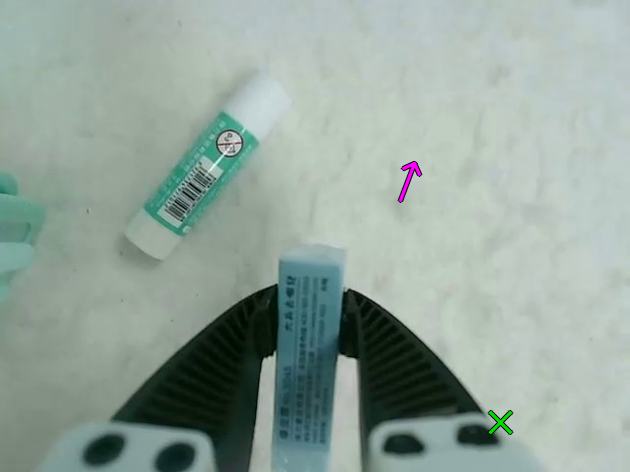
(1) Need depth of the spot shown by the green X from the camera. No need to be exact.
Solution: 18 centimetres
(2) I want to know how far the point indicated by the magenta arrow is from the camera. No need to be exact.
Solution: 18 centimetres
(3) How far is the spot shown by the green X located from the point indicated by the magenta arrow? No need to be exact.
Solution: 11 centimetres
